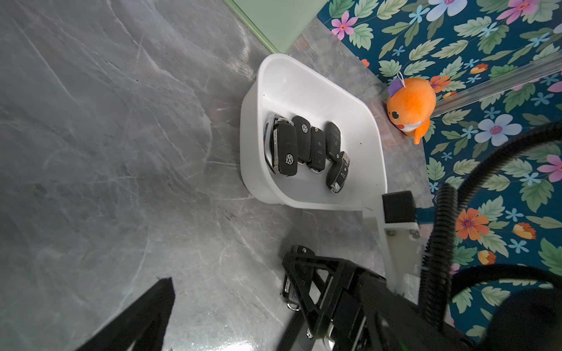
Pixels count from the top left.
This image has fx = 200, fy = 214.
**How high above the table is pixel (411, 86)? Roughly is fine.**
around 8 cm

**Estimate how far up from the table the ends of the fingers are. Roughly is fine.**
around 12 cm

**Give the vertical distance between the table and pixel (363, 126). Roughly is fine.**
around 5 cm

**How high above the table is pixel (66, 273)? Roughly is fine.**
around 0 cm

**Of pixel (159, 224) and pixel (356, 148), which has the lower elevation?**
pixel (159, 224)

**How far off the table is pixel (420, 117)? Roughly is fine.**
around 7 cm

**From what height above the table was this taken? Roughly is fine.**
around 21 cm

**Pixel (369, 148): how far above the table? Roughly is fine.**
around 5 cm

